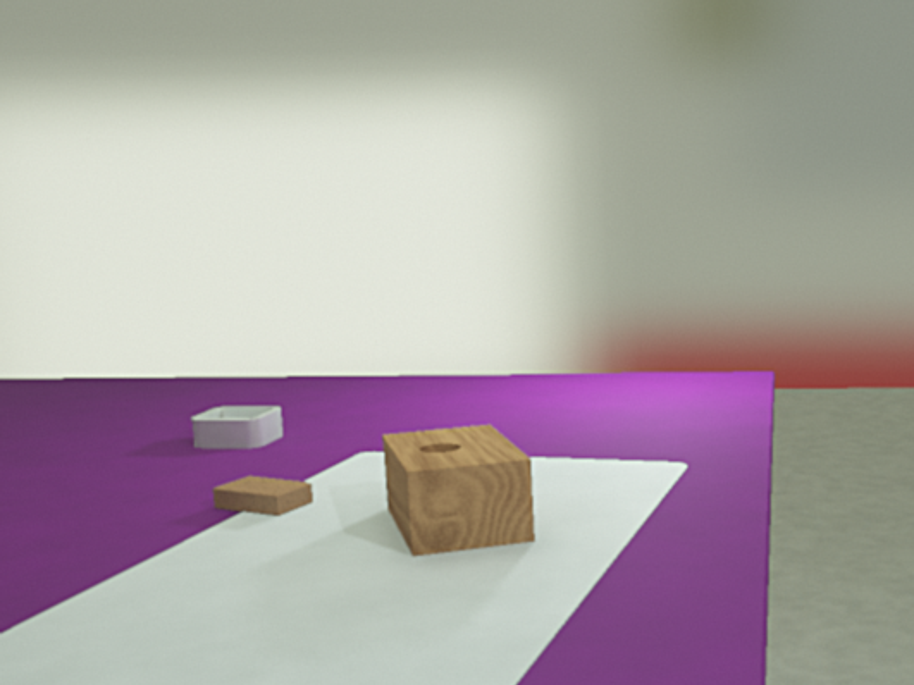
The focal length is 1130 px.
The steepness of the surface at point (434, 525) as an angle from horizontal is 90 degrees.
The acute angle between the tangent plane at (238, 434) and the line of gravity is 0 degrees.
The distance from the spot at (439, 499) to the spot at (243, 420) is 42.6 centimeters.
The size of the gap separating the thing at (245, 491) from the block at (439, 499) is 6.7 centimeters.
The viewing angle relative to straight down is 83 degrees.
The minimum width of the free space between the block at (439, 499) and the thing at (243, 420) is 29.5 centimeters.
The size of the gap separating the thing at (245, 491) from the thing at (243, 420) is 19.3 centimeters.
